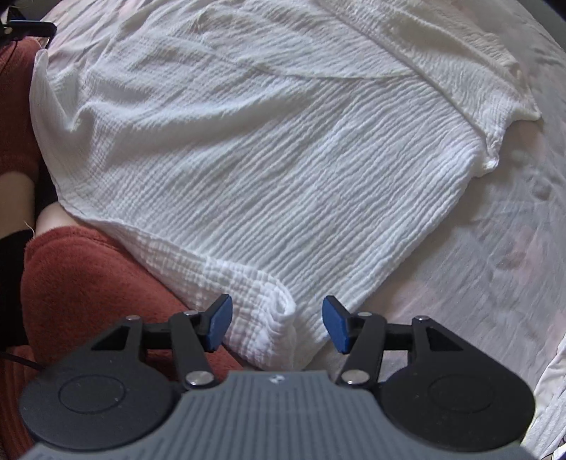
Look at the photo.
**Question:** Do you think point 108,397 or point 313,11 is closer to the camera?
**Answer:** point 108,397

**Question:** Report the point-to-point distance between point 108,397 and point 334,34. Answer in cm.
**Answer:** 34.1 cm

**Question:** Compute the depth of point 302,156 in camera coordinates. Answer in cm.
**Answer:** 21.7 cm

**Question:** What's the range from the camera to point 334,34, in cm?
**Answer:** 23.1 cm

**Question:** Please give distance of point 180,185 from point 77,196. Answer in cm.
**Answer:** 12.7 cm

